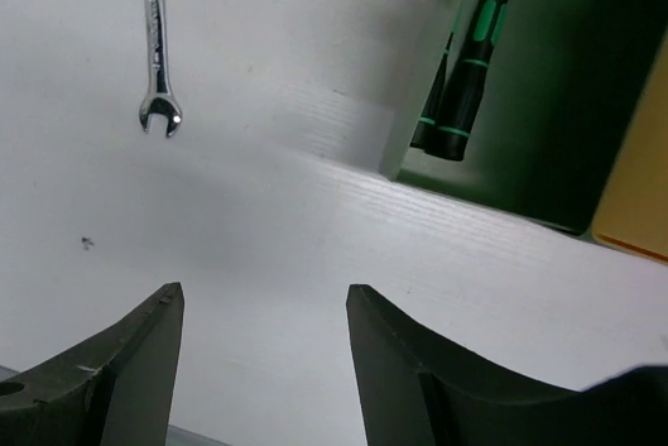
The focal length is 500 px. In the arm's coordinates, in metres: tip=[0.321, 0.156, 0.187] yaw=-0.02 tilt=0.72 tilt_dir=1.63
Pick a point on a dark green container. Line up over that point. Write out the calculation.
Dark green container: at (566, 75)
Spot straight below the gripper: (286, 215)
Error right in the picture ≈ 0.155 m
Error up in the picture ≈ 0.084 m
Picture right, in the arm's axes = (cos(yaw), sin(yaw)) = (cos(-0.02), sin(-0.02)) = (1.000, -0.020)
Picture up, in the arm's axes = (-sin(yaw), cos(yaw)) = (0.020, 1.000)
Move = error right · picture right + error up · picture up = 0.155 · (1.000, -0.020) + 0.084 · (0.020, 1.000) = (0.157, 0.081) m
New position = tip + move = (0.321, 0.156) + (0.157, 0.081) = (0.478, 0.237) m
Length of the move = √(0.157² + 0.081²) = 0.177 m
Lined up to begin with (within 0.02 m)? 0.177 ≥ 0.02, so no
